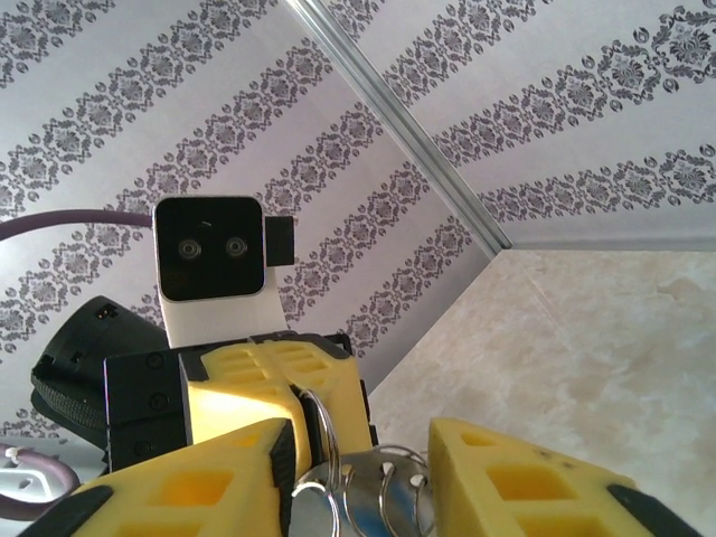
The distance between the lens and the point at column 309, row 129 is 29.6 inches.
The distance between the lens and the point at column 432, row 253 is 32.8 inches.
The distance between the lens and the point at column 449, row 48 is 23.1 inches.
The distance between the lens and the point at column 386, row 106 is 30.3 inches.
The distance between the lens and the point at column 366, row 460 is 4.3 inches.
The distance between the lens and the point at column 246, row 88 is 28.2 inches.
